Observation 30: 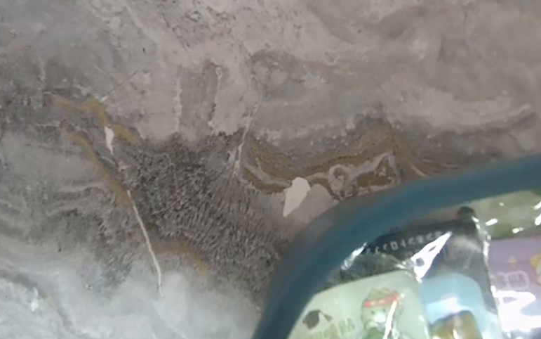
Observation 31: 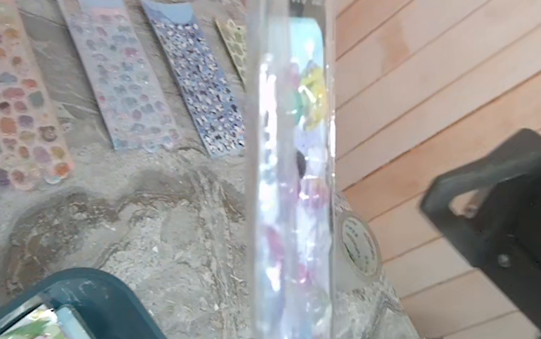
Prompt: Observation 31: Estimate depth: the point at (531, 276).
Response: 215 millimeters.

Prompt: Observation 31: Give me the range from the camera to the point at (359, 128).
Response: 788 millimeters.

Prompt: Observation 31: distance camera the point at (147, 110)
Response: 528 millimeters.

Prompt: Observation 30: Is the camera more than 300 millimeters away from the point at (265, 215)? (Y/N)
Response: N.

